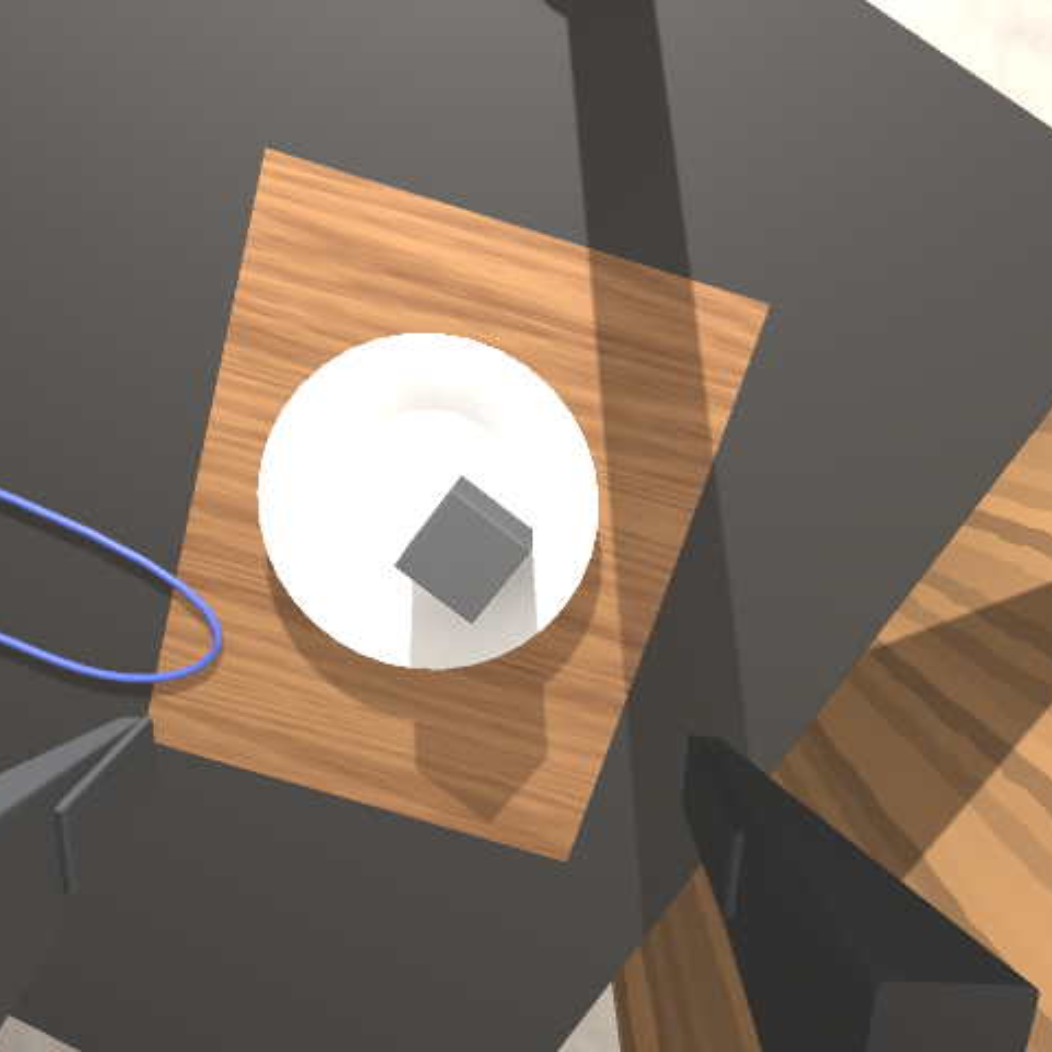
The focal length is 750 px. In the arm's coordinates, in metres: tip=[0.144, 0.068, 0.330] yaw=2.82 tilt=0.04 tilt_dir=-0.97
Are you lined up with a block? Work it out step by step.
Block: pixel (465, 549)
Going straight down, the gripper lands at: (497, 491)
Gap right in the picture ≈ -0.014 m
Gap up in the picture ≈ -0.022 m
Picture right, in the arm's axes = (cos(yaw), sin(yaw)) = (cos(2.82), sin(2.82)) = (-0.949, 0.316)
Picture up, in the arm's axes = (-sin(yaw), cos(yaw)) = (-0.316, -0.949)
Move = gap right × picture right + gap up × picture up = -0.014 × (-0.949, 0.316) + (-0.022) × (-0.316, -0.949) = (0.020, 0.016) m
Goal = tip + move = (0.144, 0.068) + (0.020, 0.016) = (0.164, 0.084) m
Distance to move = √(0.020² + 0.016²) = 0.026 m
Lined up (within 0.02 m)? 0.026 ≥ 0.02, so no
